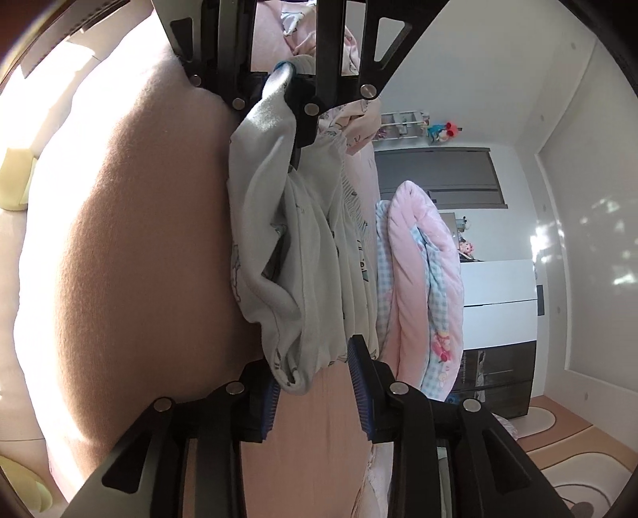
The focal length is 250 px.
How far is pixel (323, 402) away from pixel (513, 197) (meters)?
3.026 m

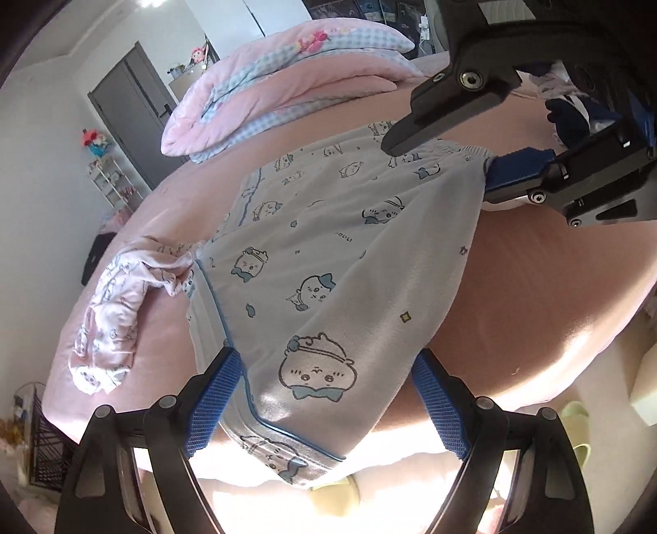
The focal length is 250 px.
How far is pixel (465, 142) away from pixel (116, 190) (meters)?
2.657 m

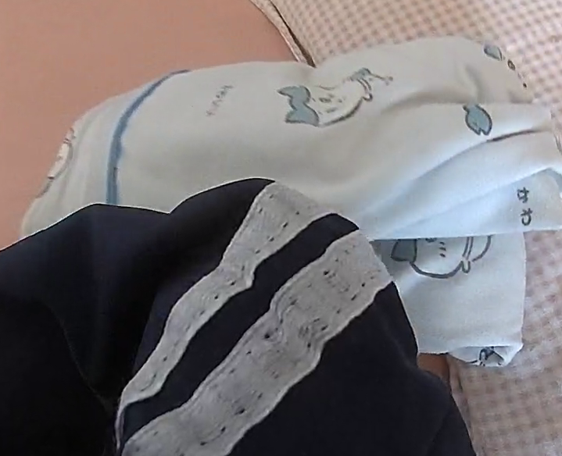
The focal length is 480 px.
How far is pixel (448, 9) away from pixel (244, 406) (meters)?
0.220 m

